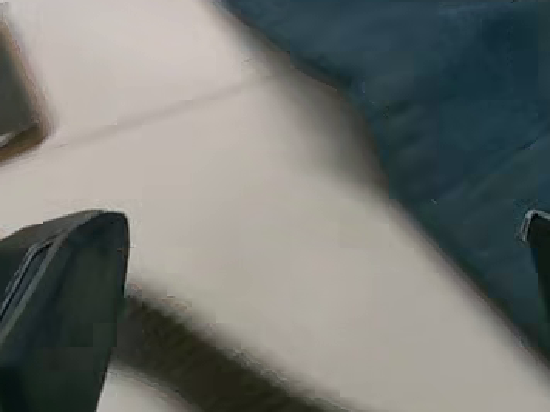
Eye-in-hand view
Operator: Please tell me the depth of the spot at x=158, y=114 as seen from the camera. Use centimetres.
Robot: 24.2 centimetres or so.
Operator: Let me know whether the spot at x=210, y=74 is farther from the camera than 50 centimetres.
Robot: No.
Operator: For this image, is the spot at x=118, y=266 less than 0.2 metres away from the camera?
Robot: Yes.
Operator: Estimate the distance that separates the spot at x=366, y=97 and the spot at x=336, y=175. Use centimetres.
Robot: Best guess: 3.1 centimetres.
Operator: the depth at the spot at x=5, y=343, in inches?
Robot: Maybe 2.4 inches.
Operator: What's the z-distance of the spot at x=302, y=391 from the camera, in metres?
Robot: Around 0.174 metres.
